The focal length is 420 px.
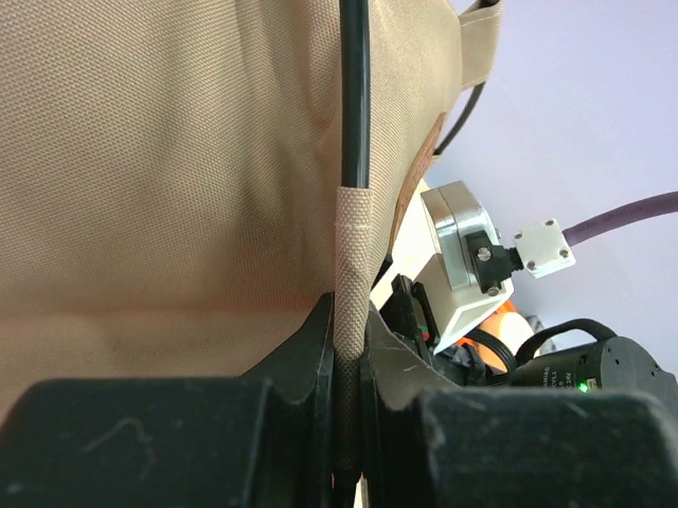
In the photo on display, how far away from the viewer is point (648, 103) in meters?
0.542

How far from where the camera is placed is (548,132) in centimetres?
62.6

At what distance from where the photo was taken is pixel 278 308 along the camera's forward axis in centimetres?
15.6

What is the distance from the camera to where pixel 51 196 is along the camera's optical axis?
0.389 feet

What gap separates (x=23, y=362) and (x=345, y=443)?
124 mm

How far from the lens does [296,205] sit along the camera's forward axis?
137 millimetres

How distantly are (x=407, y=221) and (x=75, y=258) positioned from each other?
54.5 cm

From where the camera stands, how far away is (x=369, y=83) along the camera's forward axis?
0.332 feet

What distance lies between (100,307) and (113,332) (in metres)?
0.012

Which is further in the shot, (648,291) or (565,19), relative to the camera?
(648,291)

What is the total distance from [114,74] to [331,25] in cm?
5.9

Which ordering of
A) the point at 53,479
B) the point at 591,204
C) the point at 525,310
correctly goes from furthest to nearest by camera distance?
the point at 525,310, the point at 591,204, the point at 53,479

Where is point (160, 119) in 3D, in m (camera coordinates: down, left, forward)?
(-0.038, 0.051, 0.115)

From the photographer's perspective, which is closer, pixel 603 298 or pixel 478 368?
pixel 478 368

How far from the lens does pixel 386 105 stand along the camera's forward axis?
134mm

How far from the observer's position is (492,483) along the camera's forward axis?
0.029 metres

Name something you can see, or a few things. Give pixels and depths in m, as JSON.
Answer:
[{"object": "thin dark pole", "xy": [354, 95], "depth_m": 0.099}]

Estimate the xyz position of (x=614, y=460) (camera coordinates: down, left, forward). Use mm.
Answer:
(15, -20, 30)
